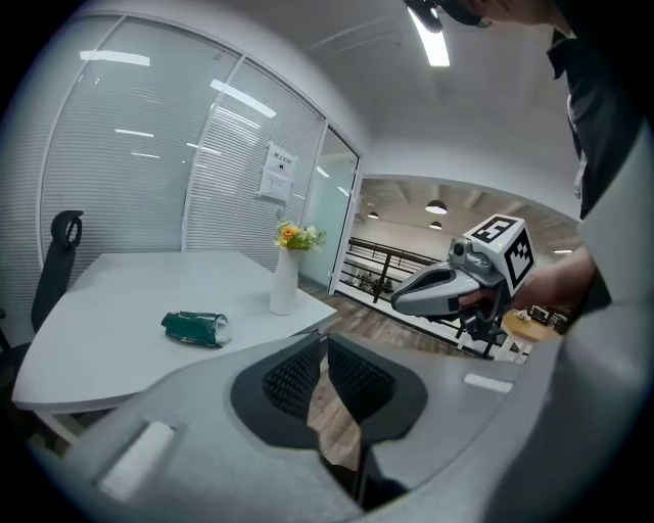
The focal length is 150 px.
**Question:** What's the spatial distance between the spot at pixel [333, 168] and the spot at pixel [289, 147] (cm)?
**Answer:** 130.4 centimetres

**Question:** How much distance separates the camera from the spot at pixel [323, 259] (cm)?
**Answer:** 273.2 centimetres

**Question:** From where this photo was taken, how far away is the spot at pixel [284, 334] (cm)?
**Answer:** 42.6 centimetres

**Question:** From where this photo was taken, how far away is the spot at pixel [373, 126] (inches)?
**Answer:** 89.1 inches

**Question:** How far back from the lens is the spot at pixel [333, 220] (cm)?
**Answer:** 256.4 centimetres

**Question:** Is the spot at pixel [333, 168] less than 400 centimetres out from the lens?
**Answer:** Yes

